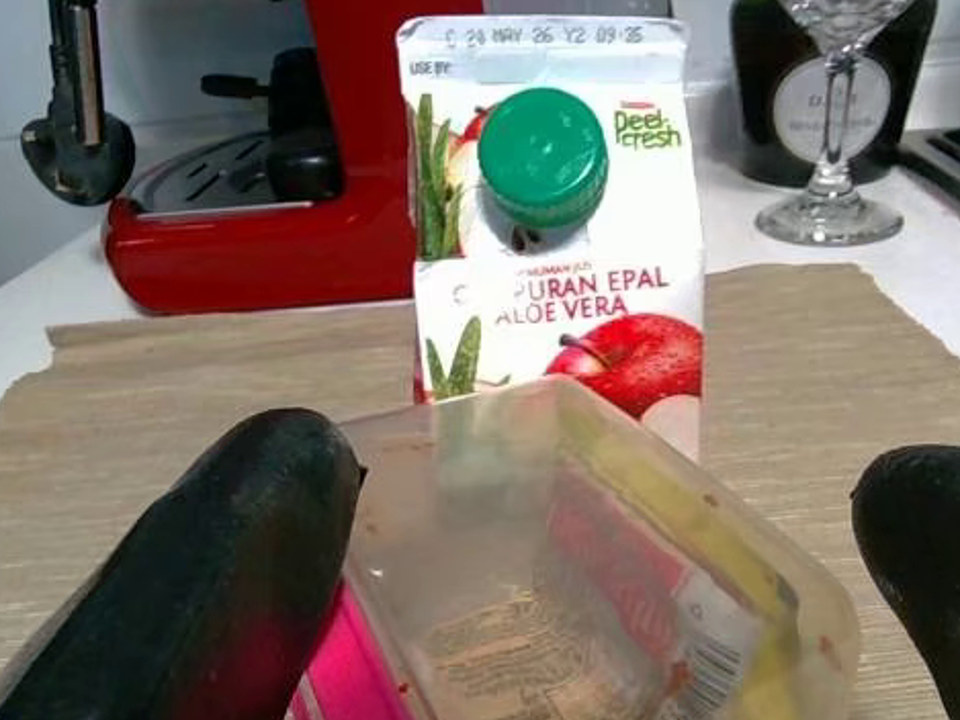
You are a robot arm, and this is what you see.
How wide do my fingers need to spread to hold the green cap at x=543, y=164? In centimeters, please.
2.7 cm.
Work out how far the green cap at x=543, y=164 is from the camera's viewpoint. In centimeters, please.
17.5 cm.
